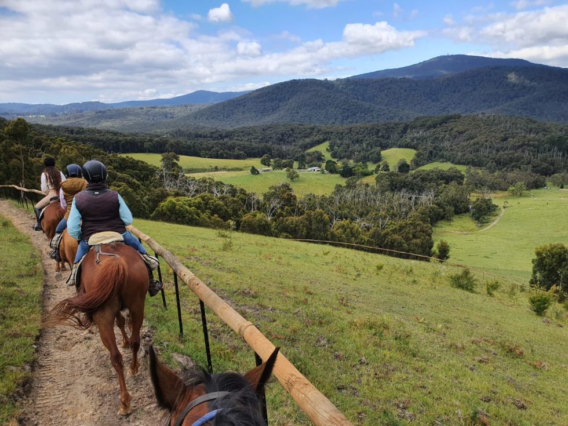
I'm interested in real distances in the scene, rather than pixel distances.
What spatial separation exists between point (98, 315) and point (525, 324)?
16.0 meters

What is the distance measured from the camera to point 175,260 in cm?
571

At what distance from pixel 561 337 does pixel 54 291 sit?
17689 millimetres

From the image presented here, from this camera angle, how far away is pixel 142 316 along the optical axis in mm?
4734

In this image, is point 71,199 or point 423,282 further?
point 423,282

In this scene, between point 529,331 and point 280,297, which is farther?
point 529,331

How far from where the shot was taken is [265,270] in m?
14.1

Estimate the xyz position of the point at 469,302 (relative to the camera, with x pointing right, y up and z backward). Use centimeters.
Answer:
(912, -441, -1580)

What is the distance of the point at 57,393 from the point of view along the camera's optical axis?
4.48 meters

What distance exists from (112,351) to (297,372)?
2993 mm

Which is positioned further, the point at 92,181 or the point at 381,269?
the point at 381,269

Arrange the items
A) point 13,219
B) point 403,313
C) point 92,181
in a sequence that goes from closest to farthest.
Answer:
1. point 92,181
2. point 403,313
3. point 13,219

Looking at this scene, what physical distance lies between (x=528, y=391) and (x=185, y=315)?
769cm

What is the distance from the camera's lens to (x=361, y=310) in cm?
1081

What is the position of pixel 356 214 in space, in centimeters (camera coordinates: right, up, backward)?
(1604, -26, -7100)

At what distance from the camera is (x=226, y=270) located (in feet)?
41.6

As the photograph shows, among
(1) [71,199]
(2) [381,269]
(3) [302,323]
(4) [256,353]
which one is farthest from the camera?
(2) [381,269]

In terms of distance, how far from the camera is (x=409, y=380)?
618cm

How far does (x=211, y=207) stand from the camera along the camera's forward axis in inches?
1601

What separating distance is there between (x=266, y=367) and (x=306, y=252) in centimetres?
2072

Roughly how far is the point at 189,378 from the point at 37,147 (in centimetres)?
5742

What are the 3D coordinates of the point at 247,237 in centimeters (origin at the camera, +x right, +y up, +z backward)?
(-283, -190, -2512)

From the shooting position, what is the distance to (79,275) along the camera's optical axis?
15.3 feet
